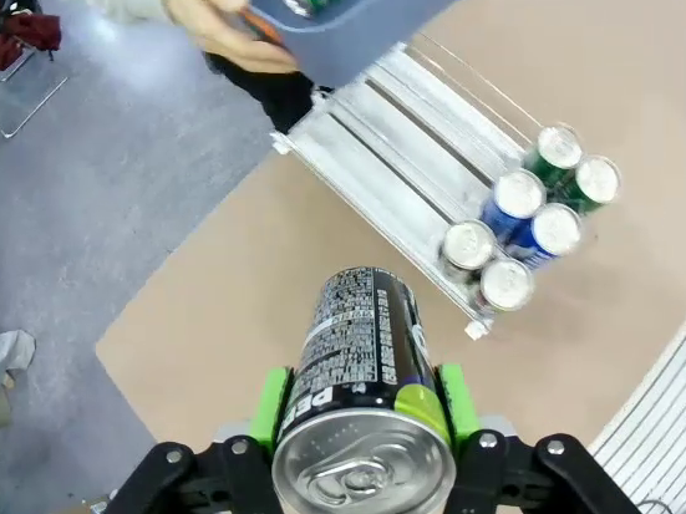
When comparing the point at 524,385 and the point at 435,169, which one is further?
the point at 435,169

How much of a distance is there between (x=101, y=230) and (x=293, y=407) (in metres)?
1.838

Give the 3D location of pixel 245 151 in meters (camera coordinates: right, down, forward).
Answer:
(-0.366, -0.395, 1.625)

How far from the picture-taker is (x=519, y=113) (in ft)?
1.884

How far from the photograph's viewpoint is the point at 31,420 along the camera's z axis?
5.134ft

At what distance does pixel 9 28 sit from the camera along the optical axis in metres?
1.444

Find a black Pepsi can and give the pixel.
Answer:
(362, 395)

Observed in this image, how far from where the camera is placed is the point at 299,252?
1.934 feet

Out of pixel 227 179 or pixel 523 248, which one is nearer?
pixel 523 248

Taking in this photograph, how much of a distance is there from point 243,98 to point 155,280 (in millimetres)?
1246

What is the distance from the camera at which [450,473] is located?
0.106 meters

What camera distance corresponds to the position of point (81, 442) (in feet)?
4.963

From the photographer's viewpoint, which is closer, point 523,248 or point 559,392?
point 523,248

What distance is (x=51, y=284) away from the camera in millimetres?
1656

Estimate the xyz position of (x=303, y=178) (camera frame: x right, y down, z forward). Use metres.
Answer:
(-0.055, -0.107, 0.606)

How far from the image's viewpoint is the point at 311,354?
5.42 inches

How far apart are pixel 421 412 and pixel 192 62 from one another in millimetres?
1980

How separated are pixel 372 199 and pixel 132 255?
134.9 centimetres
